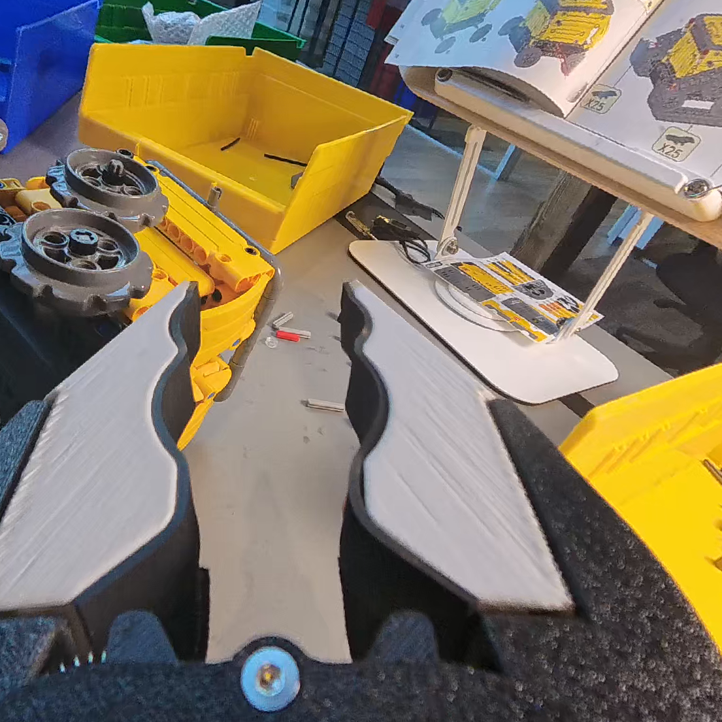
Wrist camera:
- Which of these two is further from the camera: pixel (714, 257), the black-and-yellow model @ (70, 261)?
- The more distant is pixel (714, 257).
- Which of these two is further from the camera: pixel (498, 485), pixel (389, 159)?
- The more distant is pixel (389, 159).
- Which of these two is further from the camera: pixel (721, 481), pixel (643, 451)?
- The more distant is pixel (721, 481).
